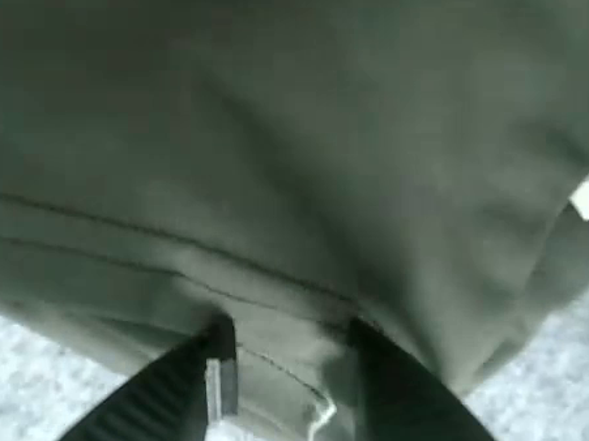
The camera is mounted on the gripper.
Q1. Camera distance of the surface at 542,61 (m)? A rough figure will do.
A1. 0.11

Q2. Depth of the surface at 559,153 from the viewer (m)? A rough figure will do.
A2. 0.12

Q3. depth check: the surface at 29,407 beyond the surface at 34,168? Write 1 for yes and 0 for no.
A3. 1

Q4. Relative to the camera, is the surface at 523,381 nearer than the surface at 301,154? Write 1 for yes and 0 for no.
A4. 0

Q5. What distance is the surface at 239,84 from the camera at (m)? A rough figure will do.
A5. 0.11

Q6. I'm wondering how far the surface at 542,61 is from the surface at 29,407. (in m) A rough figure will do.
A6. 0.13

